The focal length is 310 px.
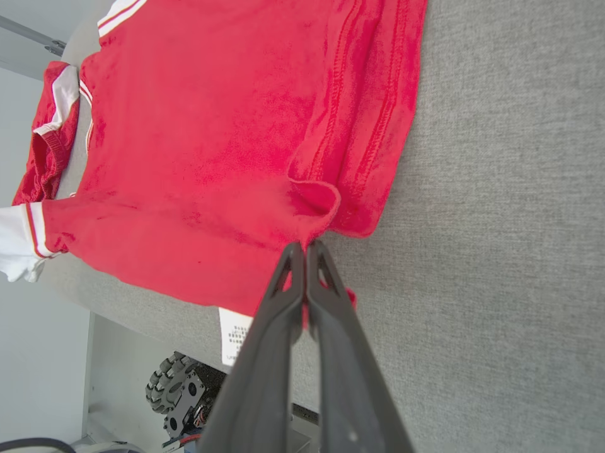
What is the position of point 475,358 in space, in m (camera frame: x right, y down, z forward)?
(0.088, 0.067, 0.159)

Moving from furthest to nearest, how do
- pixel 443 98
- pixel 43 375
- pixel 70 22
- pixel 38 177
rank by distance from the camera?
pixel 43 375 > pixel 70 22 > pixel 38 177 > pixel 443 98

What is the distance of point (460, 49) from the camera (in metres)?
0.16

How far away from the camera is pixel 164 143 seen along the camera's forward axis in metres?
0.29

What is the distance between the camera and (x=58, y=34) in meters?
1.01

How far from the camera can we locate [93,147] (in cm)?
38.3

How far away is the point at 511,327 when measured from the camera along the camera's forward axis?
150mm

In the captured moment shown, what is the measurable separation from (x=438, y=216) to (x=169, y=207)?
206 mm

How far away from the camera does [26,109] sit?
861mm

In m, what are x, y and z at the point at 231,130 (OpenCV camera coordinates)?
(-0.055, -0.075, 0.240)

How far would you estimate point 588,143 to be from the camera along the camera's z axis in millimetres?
132

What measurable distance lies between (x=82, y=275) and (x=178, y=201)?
274 millimetres

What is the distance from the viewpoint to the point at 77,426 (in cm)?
121.1

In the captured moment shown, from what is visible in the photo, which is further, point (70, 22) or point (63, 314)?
point (63, 314)

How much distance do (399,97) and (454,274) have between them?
0.10m

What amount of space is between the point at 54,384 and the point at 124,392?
0.29 metres

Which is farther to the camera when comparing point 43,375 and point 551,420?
point 43,375

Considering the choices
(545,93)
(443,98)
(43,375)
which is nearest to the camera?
(545,93)

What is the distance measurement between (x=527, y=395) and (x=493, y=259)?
66mm

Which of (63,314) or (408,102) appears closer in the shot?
(408,102)

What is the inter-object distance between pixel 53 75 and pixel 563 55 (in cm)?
58.5

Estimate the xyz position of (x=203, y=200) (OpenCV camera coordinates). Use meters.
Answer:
(-0.079, -0.021, 0.247)

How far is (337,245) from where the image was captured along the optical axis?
197mm
